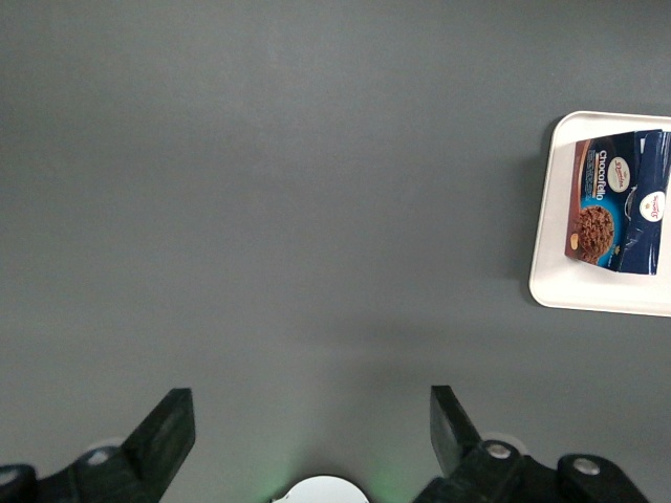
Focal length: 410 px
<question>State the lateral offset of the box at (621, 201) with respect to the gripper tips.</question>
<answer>Maybe 12.7 in right.</answer>
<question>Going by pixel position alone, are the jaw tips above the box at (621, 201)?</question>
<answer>No.</answer>
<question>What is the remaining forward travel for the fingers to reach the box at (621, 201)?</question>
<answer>11.5 in or so.</answer>
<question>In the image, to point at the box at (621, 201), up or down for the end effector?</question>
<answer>Go up to aim at the box at (621, 201).</answer>
